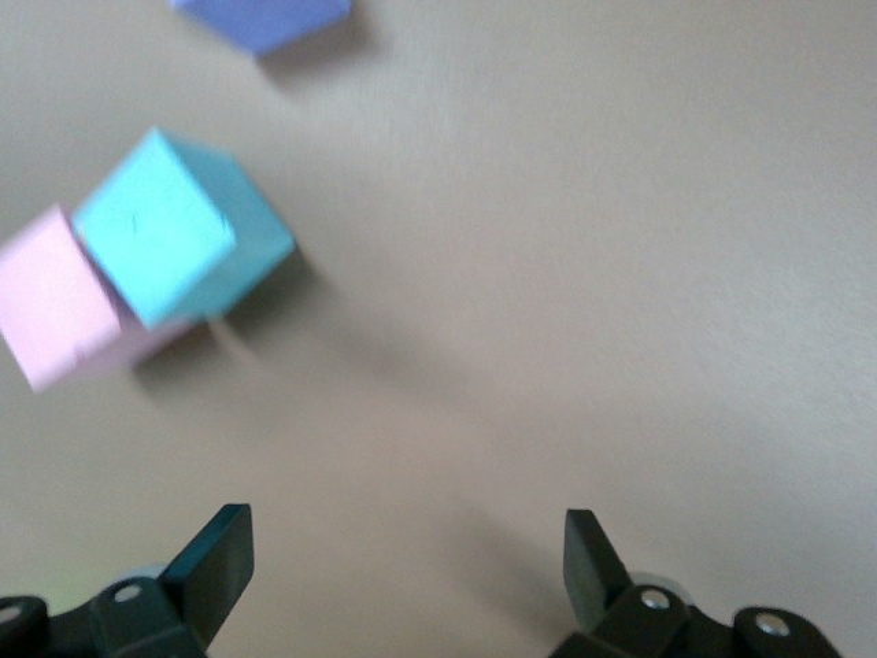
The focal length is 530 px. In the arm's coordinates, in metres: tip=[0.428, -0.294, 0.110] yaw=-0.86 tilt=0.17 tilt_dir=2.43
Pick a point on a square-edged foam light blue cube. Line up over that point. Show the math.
Square-edged foam light blue cube: pixel (178, 226)
Spot straight below the gripper: (461, 427)
Gap right in the picture ≈ -0.113 m
Gap up in the picture ≈ 0.103 m
Picture right, in the arm's axes = (cos(yaw), sin(yaw)) = (cos(-0.86), sin(-0.86)) = (0.652, -0.758)
Picture up, in the arm's axes = (-sin(yaw), cos(yaw)) = (0.758, 0.652)
Move = gap right × picture right + gap up × picture up = -0.113 × (0.652, -0.758) + 0.103 × (0.758, 0.652) = (0.004, 0.153) m
New position = tip + move = (0.428, -0.294) + (0.004, 0.153) = (0.432, -0.141) m
Length of the move = √(0.004² + 0.153²) = 0.153 m
Lined up already (within 0.02 m)? 0.153 ≥ 0.02, so no
